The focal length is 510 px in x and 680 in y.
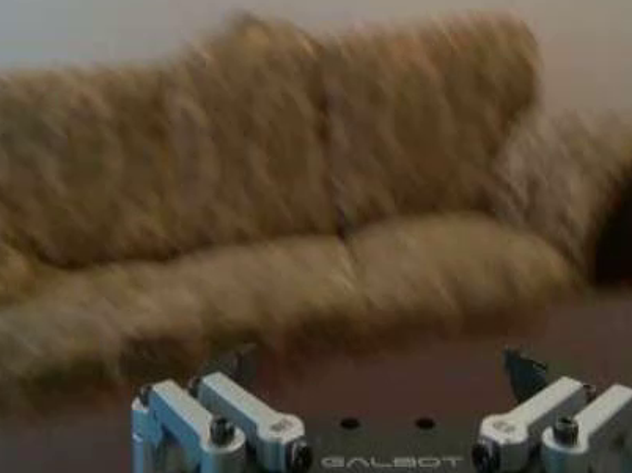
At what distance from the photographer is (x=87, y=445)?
0.605m

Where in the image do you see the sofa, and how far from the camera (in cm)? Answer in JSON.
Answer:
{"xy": [250, 200], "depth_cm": 167.2}

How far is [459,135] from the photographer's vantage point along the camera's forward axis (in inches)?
65.61

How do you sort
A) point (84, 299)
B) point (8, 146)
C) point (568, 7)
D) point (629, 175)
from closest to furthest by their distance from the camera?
point (629, 175) < point (84, 299) < point (8, 146) < point (568, 7)

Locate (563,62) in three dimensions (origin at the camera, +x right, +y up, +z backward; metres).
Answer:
(1.015, 0.537, -1.998)

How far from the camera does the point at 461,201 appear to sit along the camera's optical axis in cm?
166.9

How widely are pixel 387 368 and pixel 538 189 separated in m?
0.920

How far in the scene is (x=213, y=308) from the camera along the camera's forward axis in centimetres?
113.6

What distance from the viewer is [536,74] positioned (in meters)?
1.694

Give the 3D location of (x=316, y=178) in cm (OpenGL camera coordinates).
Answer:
(0.5, 14.8, -169.1)

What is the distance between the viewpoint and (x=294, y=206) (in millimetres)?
1676

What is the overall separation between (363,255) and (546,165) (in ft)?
1.762

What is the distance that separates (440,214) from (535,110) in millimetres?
441

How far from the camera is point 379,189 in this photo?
5.458 feet

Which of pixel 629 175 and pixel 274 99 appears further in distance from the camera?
pixel 274 99

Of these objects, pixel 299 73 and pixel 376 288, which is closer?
pixel 376 288

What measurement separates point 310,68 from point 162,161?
1.762 ft

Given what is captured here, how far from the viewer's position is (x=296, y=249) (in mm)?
1508
